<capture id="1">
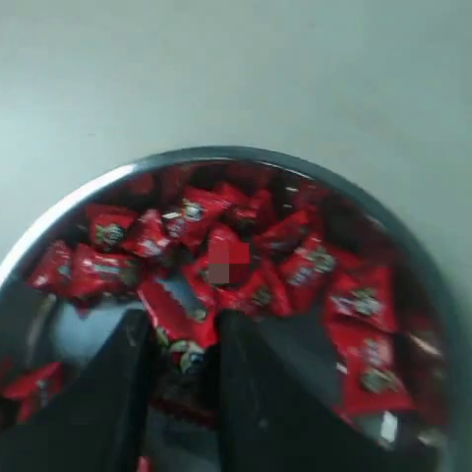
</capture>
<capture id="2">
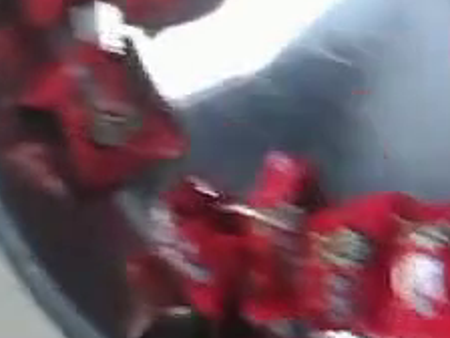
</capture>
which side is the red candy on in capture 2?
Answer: left
